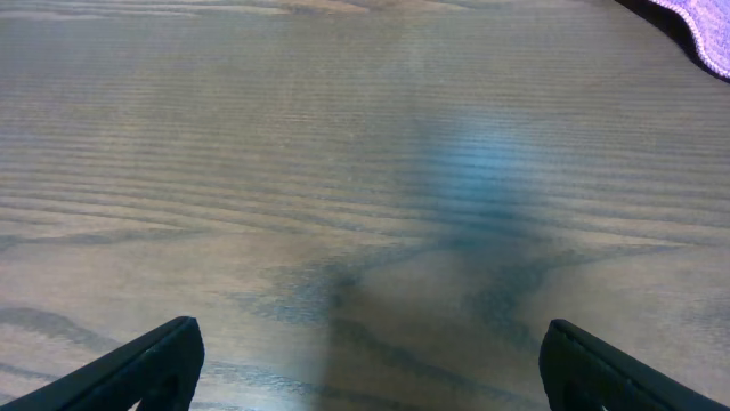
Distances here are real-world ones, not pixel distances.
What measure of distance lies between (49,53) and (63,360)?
24.5cm

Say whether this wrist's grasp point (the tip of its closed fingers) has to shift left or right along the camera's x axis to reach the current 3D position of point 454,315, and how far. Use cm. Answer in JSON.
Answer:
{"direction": "right", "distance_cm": 4.3}

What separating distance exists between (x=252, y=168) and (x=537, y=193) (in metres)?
0.166

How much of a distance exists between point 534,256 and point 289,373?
13.4 centimetres

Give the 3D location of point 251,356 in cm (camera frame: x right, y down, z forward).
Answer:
(-5.7, 7.3, 18.0)

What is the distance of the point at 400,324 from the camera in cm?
18.0

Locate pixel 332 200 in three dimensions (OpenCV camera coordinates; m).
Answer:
(-0.020, -0.003, 0.212)

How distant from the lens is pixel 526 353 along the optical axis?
170 mm

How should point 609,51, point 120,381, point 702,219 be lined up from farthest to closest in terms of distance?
1. point 609,51
2. point 702,219
3. point 120,381

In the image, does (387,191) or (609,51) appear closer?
(387,191)

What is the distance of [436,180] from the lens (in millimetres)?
212

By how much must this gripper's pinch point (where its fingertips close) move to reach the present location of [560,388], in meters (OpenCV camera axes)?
(0.046, 0.009, -0.010)

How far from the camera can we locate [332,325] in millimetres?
183

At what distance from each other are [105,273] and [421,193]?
0.183 metres

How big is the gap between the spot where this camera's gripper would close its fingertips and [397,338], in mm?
89

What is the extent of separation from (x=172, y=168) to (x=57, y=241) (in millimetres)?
77

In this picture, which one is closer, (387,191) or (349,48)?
(387,191)

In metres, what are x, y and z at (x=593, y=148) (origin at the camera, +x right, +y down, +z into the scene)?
(0.130, -0.033, 0.211)

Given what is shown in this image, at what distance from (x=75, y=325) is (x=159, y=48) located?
204 mm

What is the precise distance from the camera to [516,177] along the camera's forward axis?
20.8cm

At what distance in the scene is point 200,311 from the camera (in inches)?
7.55

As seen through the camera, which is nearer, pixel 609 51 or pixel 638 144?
pixel 638 144

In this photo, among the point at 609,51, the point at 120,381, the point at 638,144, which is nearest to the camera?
the point at 120,381

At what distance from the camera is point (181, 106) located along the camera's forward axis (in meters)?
0.253

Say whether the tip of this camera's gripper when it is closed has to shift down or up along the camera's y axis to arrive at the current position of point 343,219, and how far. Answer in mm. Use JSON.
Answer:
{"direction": "up", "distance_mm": 26}

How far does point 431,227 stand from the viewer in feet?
0.655

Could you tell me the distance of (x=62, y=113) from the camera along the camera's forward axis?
261 millimetres
